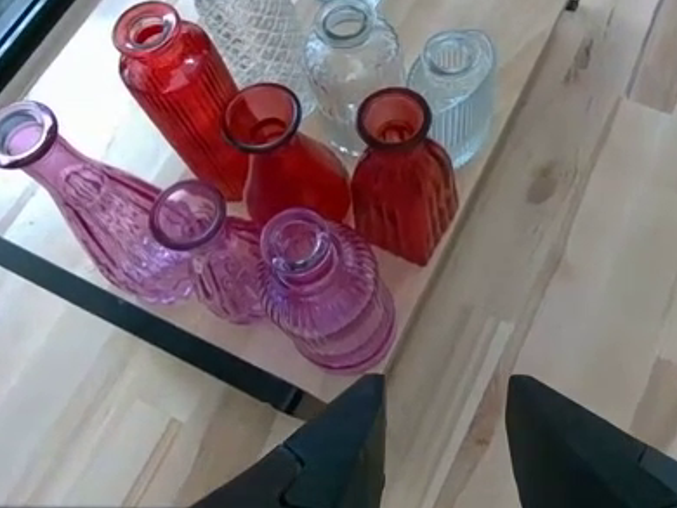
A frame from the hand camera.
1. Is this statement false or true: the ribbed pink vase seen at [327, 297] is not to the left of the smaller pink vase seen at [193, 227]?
true
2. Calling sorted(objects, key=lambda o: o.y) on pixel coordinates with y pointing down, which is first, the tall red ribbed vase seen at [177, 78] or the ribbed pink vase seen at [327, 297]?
the tall red ribbed vase
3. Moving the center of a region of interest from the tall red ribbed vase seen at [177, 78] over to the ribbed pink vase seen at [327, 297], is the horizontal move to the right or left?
right
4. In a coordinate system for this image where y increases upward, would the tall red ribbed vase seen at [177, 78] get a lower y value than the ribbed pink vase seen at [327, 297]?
no
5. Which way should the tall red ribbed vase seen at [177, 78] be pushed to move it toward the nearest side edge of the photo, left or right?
left
